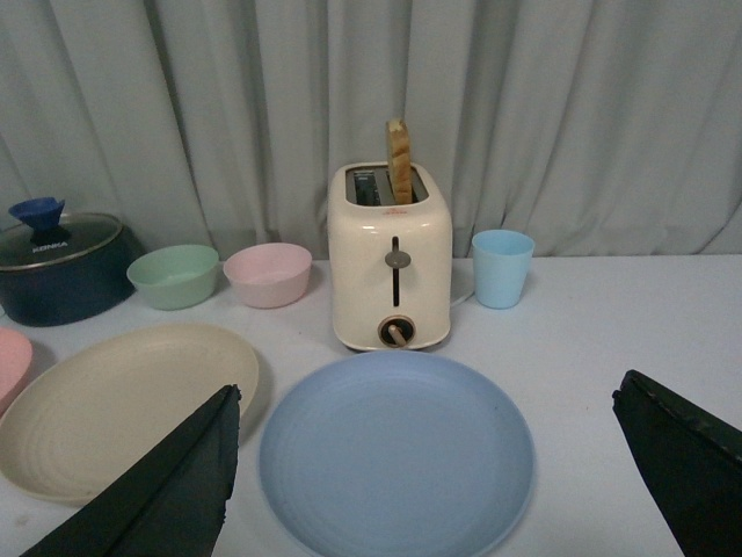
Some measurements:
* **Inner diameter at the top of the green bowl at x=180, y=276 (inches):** 4
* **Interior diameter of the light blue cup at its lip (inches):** 3
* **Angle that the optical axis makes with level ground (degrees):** 30
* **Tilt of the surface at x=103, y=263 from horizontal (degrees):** 88
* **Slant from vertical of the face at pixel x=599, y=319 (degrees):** 90
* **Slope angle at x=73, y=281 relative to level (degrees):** 86
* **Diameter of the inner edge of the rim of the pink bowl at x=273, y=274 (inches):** 4
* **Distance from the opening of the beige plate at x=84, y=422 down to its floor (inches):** 1
